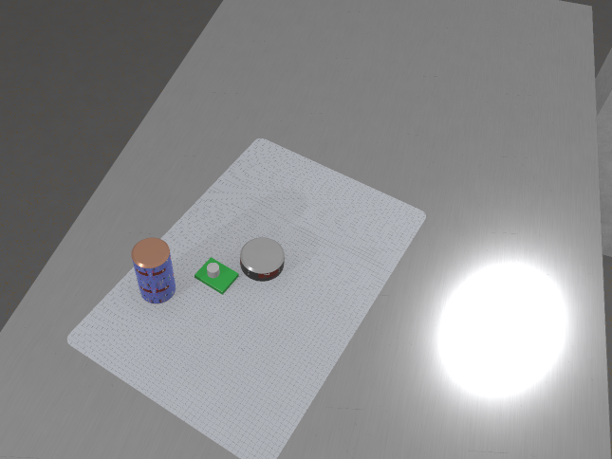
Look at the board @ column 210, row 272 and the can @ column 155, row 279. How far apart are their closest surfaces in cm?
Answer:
3.9 centimeters
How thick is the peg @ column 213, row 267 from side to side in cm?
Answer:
2.3 centimeters
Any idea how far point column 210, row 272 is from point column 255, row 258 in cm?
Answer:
9.0 centimeters
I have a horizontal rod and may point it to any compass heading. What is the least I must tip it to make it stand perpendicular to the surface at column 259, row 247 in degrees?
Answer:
90 degrees
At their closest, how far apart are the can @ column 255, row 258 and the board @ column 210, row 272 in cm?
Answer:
1.0 centimeters
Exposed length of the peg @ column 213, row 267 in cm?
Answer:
1.8 centimeters
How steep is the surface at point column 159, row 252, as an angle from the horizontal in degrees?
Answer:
0 degrees
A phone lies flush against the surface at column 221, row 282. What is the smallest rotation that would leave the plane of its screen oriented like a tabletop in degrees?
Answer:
1 degree
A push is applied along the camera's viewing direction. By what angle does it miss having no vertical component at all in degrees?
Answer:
51 degrees
